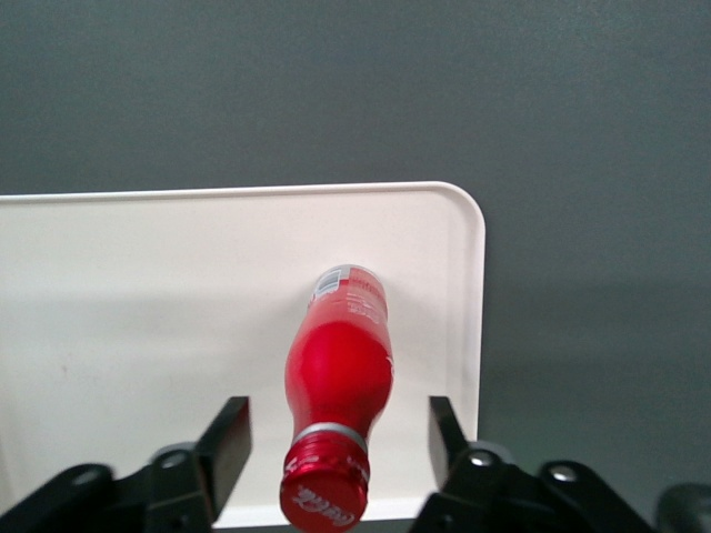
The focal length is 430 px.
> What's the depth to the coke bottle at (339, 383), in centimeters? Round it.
15 centimeters
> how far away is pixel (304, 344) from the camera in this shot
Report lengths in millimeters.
175 millimeters
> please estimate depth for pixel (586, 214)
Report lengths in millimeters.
292 millimeters
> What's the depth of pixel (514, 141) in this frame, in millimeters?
280 millimeters
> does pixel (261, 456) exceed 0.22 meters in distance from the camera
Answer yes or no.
yes
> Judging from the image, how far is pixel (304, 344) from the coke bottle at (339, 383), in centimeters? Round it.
3 centimeters
